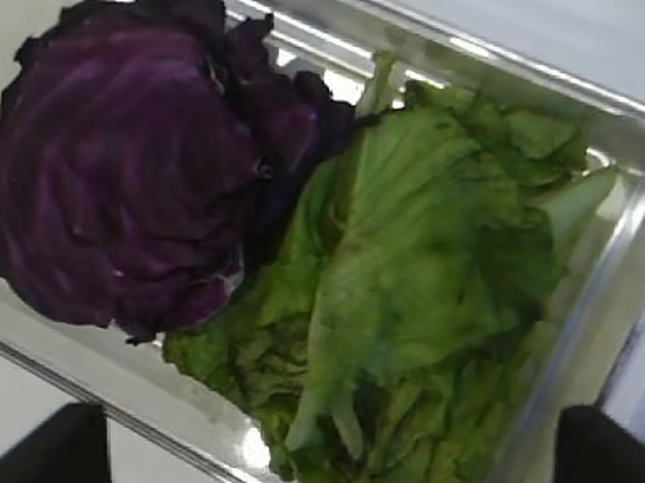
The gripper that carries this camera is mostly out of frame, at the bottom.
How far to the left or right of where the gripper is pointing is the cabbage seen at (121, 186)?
5.8 centimetres to the left to line up with the cabbage seen at (121, 186).
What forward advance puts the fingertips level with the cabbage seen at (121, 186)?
Estimated 11.8 centimetres.
